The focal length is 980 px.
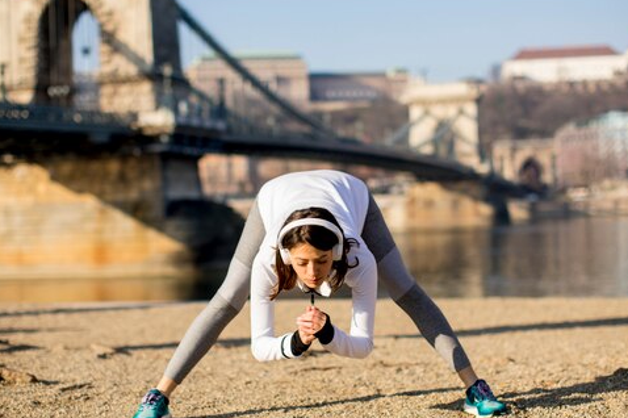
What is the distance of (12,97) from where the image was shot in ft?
83.8

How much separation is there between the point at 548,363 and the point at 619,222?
43.4m

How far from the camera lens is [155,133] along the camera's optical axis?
2353 centimetres

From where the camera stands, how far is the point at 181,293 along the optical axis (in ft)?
60.3

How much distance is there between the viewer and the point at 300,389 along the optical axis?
449 cm

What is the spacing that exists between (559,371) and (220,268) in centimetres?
1930

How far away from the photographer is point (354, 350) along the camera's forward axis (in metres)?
3.32

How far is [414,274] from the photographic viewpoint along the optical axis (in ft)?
69.5

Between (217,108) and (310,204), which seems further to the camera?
(217,108)

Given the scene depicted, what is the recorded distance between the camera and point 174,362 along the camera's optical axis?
3720 millimetres

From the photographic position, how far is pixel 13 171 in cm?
2526

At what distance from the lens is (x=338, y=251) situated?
10.3ft

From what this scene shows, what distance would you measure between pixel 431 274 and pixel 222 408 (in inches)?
666

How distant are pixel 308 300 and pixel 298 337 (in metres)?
11.2

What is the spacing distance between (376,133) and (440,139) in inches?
539

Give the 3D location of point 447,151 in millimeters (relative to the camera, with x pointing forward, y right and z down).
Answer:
(60719, 8236, -3529)

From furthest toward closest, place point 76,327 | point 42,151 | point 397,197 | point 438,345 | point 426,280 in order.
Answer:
point 397,197 > point 42,151 > point 426,280 > point 76,327 > point 438,345

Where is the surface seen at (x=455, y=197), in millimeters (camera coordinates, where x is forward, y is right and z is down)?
(51248, 7364, -582)

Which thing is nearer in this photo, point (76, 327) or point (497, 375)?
point (497, 375)

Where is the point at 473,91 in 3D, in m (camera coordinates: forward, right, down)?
(64.31, 10.44, -7.69)

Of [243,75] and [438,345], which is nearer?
[438,345]

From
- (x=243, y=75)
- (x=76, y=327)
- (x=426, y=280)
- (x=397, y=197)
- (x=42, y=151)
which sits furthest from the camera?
(x=397, y=197)

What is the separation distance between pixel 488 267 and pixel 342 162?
13440mm
